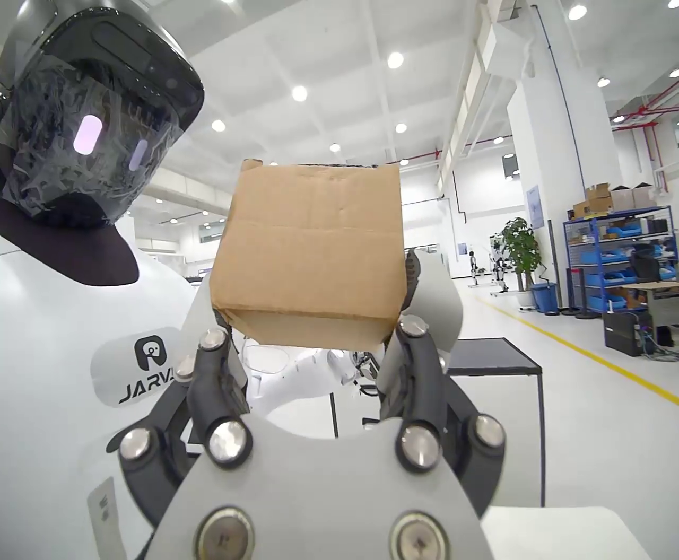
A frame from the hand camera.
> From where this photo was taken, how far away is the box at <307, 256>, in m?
~0.108 m
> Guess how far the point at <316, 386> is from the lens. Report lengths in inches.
~23.4 in
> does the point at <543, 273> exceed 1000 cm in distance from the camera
no
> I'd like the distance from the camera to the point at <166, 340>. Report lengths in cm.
~26.5 cm
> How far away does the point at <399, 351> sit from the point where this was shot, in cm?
~8.5 cm
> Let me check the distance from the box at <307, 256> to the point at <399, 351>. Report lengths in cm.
~5.2 cm
